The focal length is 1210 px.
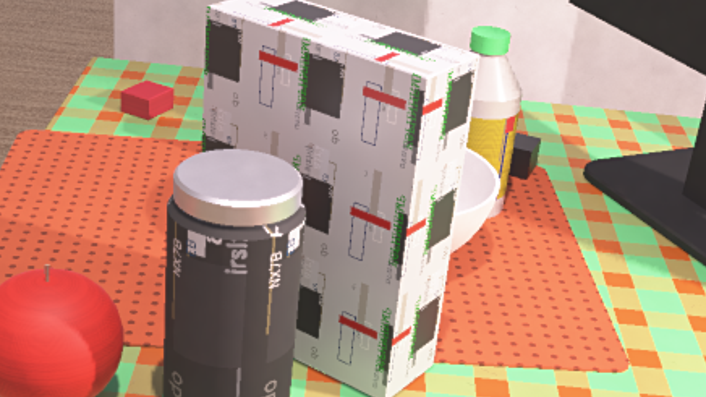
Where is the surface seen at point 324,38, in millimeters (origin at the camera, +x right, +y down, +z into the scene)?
(-16, -89, 676)

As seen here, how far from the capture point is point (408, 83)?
25.28 inches

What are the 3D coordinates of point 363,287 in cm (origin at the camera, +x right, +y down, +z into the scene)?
(0.6, 5.2, 70.6)

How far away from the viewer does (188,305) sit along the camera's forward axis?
0.64m

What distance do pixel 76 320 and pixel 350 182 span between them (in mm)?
170

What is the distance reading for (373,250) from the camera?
69.2cm

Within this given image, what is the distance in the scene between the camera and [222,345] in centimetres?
64.5

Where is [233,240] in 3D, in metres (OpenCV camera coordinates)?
(-0.061, 0.022, 0.617)

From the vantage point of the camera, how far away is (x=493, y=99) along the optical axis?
91.9 cm

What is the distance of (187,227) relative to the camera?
0.62 metres

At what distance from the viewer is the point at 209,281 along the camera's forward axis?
24.75 inches

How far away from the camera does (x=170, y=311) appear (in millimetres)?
656

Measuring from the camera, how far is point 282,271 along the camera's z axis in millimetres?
639
